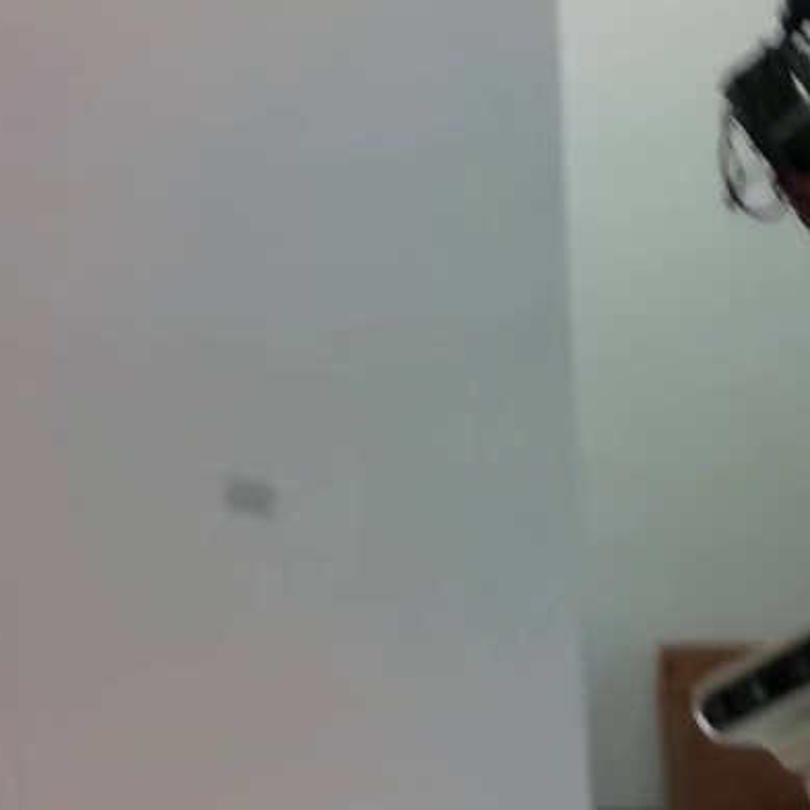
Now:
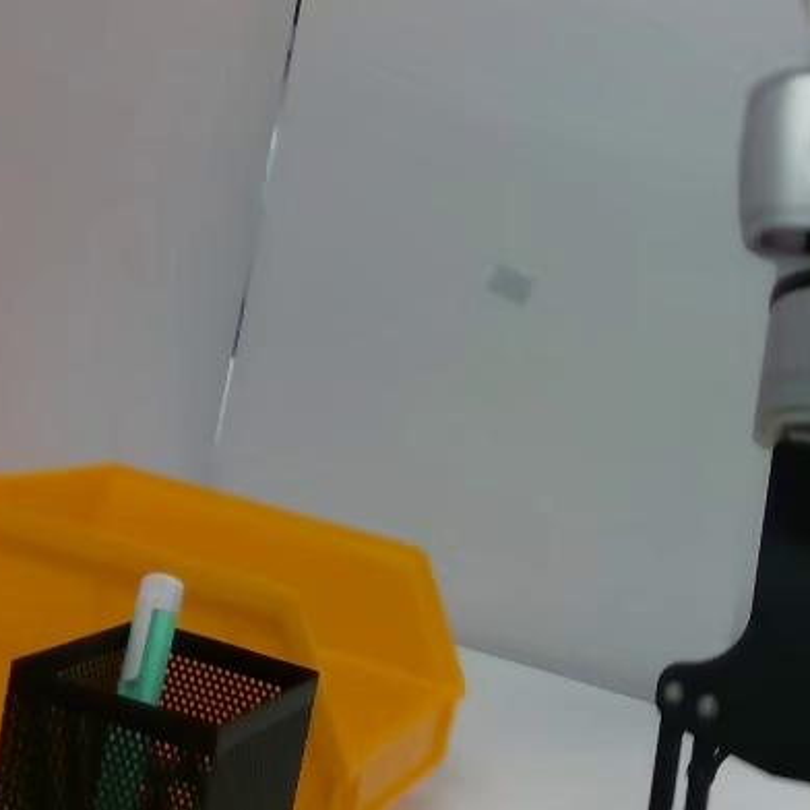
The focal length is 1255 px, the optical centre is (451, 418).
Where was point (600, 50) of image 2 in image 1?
[291, 217]
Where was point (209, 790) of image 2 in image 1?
out of view
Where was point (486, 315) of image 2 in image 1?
[237, 537]
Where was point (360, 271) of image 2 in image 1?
[72, 523]
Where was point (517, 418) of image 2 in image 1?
[302, 644]
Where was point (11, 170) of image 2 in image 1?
out of view
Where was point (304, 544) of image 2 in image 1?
out of view
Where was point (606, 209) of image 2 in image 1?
[343, 389]
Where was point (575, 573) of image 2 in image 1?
[411, 799]
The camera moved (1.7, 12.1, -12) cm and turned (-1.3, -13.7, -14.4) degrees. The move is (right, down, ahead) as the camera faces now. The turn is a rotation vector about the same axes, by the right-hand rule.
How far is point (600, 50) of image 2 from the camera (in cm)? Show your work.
In image 1: (291, 217)
Lens distortion: small
Without the rotation = (291, 217) rotated by (1.3, 13.7, 14.4) degrees = (649, 191)
Shift in y = 191 - 50 = 141 px
Pixels from centre = 191 - 418 = -227 px
Depth = (focal length · move down - pixels from centre · move ahead) / shift = (1255 · 12.1 - (-227) · (-12)) / 141 = (15185.5 - 2724) / 141 = 12461.5 / 141 = 88.4 cm
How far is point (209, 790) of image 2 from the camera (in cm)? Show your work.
In image 1: out of view, so can't triangulate
Depth by eye ≈ 35.4 cm
